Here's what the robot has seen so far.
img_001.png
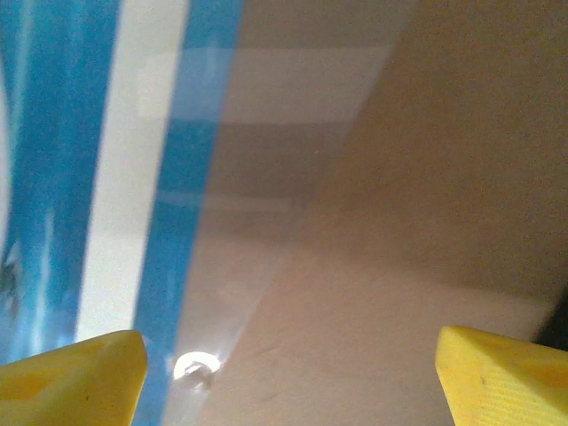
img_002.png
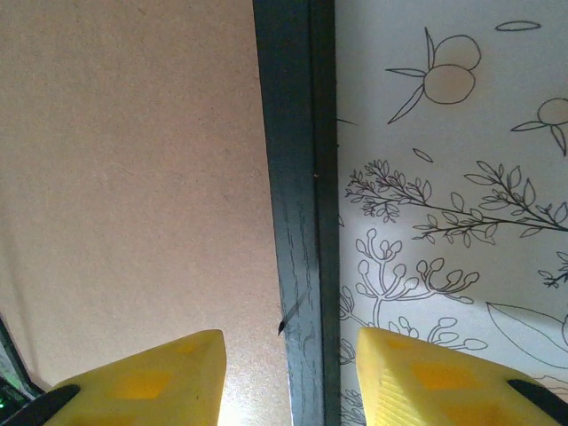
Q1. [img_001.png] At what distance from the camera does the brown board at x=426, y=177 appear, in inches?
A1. Approximately 4.4 inches.

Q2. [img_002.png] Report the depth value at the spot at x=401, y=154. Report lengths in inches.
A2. Close to 3.6 inches.

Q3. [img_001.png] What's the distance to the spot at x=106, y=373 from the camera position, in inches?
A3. Close to 3.0 inches.

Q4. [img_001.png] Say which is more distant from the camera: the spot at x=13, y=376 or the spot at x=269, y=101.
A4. The spot at x=269, y=101 is further away.

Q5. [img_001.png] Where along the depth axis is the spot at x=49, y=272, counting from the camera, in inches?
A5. It's roughly 5.7 inches from the lens.

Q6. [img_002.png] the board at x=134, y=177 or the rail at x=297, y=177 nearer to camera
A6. The rail sits closer.

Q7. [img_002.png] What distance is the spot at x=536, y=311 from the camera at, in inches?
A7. I'd estimate 3.5 inches.

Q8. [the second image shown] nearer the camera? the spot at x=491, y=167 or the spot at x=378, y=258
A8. That's the spot at x=491, y=167.

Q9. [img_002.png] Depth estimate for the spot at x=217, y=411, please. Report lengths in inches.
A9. Approximately 3.4 inches.

